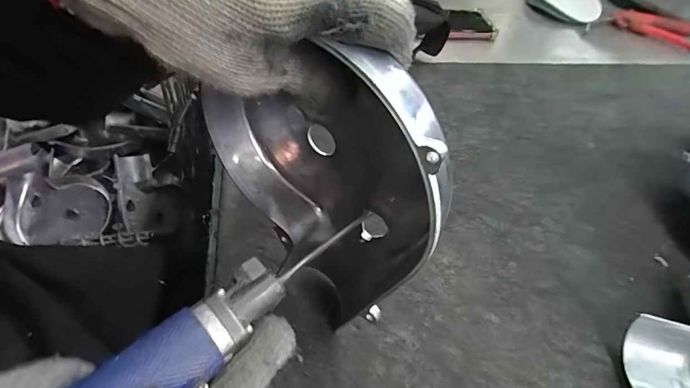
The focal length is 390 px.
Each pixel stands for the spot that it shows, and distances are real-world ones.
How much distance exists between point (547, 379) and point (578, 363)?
31mm

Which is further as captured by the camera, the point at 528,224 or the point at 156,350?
the point at 528,224

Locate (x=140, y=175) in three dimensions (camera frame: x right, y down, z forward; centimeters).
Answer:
(-36.4, -3.3, 68.6)

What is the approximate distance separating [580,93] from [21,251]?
2.226 ft

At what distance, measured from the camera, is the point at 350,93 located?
0.584 ft

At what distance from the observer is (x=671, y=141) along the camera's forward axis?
49.0 centimetres

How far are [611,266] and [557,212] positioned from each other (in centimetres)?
6.2

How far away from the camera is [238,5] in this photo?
0.13 metres

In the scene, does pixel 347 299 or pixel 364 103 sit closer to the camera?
pixel 364 103

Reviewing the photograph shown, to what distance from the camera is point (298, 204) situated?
25.8 cm

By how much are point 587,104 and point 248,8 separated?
20.40 inches

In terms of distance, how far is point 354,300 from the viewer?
0.952 feet

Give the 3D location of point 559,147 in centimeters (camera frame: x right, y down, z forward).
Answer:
(24.3, -5.4, 45.2)

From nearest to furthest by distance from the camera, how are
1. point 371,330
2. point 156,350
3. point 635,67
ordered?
point 156,350, point 371,330, point 635,67

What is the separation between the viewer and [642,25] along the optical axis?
0.68 m

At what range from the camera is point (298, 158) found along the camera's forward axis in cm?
24.6

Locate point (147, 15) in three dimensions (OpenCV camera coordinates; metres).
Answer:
(-0.071, -0.064, 0.135)

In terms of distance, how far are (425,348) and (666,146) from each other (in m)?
0.42

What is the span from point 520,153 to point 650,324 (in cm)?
20.9

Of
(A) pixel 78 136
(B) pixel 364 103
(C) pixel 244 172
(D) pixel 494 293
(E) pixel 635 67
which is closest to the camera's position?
(B) pixel 364 103

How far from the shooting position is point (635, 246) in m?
0.38

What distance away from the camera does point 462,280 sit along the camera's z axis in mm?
329

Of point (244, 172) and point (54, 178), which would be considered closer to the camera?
point (244, 172)
